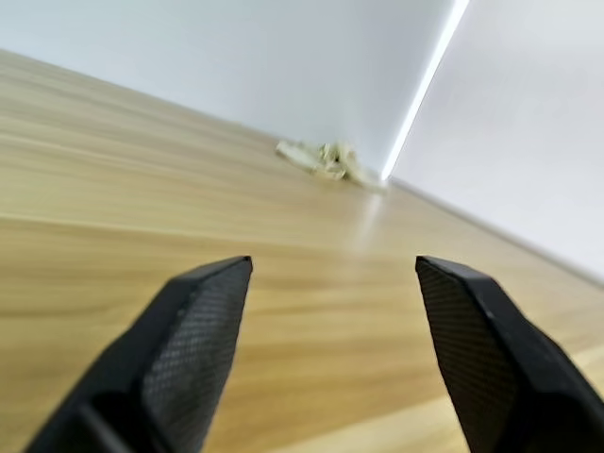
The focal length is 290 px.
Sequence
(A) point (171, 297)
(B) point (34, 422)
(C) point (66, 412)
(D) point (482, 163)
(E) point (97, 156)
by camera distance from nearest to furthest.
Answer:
(C) point (66, 412) < (A) point (171, 297) < (B) point (34, 422) < (E) point (97, 156) < (D) point (482, 163)

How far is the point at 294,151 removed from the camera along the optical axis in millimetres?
657

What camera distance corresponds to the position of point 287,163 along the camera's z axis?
60.2 centimetres

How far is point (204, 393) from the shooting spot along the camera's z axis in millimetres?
68

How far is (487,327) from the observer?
0.202 ft

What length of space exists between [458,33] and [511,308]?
1.082 meters

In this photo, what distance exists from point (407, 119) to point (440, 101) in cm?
10.2

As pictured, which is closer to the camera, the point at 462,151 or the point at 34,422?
the point at 34,422

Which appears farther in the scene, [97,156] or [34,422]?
[97,156]

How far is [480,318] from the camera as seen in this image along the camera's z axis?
63 millimetres

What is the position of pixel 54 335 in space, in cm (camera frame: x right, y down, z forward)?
(-11.3, 4.1, 12.6)

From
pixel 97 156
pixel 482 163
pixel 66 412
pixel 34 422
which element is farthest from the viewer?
pixel 482 163

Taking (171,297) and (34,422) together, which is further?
(34,422)

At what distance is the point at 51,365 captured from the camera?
11.6 centimetres

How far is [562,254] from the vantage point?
67.7cm

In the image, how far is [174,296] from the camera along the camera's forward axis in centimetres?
6.5

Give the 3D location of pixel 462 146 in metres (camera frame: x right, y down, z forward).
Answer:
(0.444, -0.278, 0.827)

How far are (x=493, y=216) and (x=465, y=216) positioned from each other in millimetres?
66

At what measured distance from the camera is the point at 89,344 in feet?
0.424

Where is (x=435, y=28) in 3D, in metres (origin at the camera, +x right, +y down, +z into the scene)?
(0.366, -0.620, 0.825)

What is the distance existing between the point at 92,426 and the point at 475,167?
942mm

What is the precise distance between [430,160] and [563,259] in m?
0.424

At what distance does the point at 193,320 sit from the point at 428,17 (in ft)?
3.458
